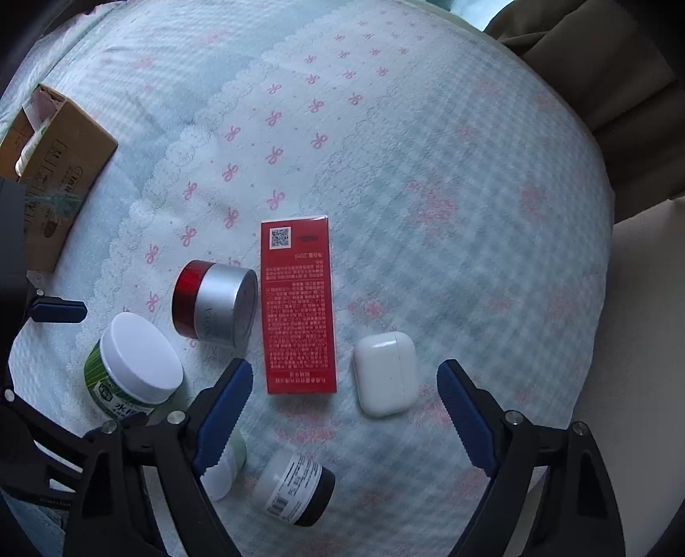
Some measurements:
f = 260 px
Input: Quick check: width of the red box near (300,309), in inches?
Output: Close to 1.6 in.
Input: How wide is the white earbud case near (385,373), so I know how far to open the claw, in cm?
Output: 4.5 cm wide.
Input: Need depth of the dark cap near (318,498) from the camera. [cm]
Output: About 13.1 cm from the camera.
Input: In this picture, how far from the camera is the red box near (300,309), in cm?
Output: 15.0 cm or so.
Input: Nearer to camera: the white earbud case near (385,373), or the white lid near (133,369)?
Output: Closer: the white lid
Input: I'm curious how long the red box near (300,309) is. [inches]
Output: Around 4.1 in, longest side.
